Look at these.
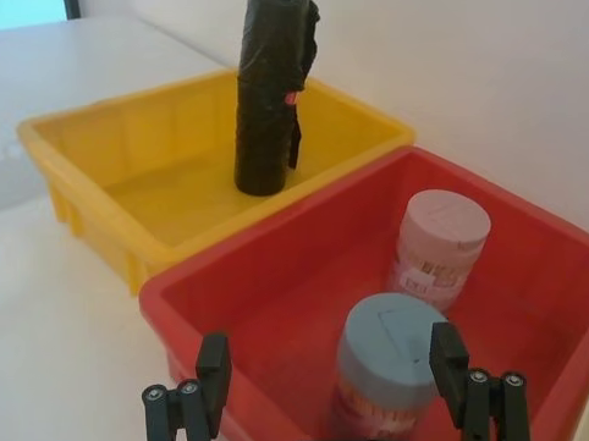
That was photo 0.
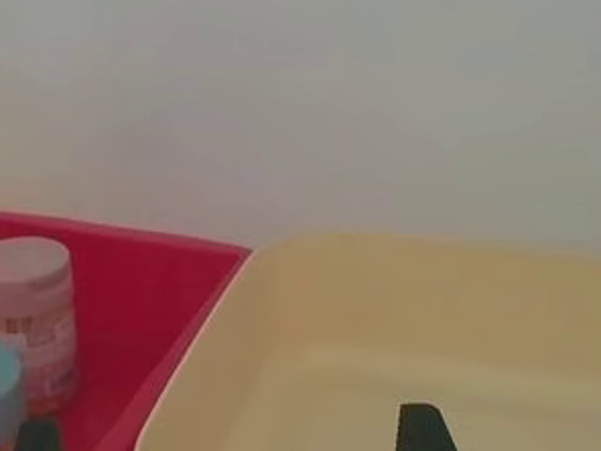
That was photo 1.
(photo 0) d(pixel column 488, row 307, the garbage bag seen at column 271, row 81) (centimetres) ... 22.2
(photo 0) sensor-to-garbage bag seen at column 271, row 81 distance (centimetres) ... 34.3
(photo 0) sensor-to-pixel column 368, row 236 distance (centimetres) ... 37.4
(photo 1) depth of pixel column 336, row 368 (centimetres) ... 45.0
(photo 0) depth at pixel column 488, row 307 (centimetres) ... 33.5
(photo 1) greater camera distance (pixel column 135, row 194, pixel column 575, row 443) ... pixel column 135, row 194
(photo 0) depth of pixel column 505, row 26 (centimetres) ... 37.4
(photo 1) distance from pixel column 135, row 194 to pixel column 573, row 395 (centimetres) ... 29.7
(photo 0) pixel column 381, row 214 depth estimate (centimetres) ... 37.3
